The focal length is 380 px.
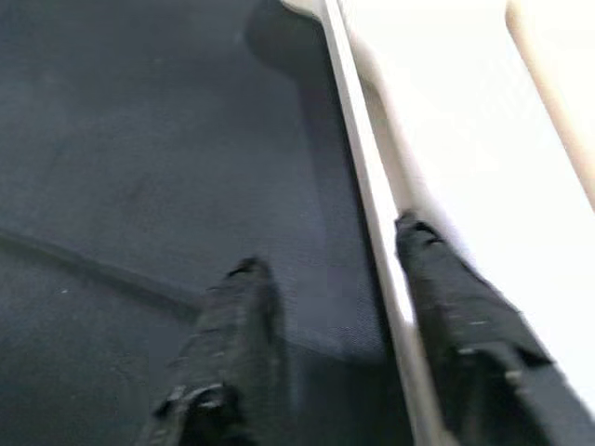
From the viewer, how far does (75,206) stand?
149 mm

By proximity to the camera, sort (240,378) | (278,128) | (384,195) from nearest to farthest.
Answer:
(240,378) → (384,195) → (278,128)

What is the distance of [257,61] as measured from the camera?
18.7cm

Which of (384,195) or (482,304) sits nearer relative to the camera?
(482,304)

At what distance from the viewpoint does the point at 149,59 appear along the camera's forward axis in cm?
18.7

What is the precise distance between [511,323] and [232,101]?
5.90 inches

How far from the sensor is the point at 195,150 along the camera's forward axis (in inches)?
6.42

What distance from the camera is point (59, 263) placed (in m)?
0.138

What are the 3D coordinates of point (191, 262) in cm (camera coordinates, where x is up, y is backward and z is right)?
(-1.7, -13.9, -4.0)

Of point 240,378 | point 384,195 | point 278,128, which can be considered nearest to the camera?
point 240,378

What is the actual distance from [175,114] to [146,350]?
0.104 m

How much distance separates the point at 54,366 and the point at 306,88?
5.83 inches

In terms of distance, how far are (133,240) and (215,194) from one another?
3.6cm

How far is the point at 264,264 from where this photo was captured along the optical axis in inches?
4.02

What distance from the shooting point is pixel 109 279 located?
13.6 cm

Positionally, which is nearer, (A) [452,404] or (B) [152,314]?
(A) [452,404]

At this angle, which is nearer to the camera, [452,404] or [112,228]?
[452,404]

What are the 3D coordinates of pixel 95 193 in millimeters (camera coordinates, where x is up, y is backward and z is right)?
(10, -152, -82)

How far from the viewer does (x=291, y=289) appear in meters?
0.133

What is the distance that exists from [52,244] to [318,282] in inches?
3.99

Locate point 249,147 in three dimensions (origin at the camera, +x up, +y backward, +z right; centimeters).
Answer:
(3.1, -16.4, -2.1)

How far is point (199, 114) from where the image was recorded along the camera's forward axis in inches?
6.78
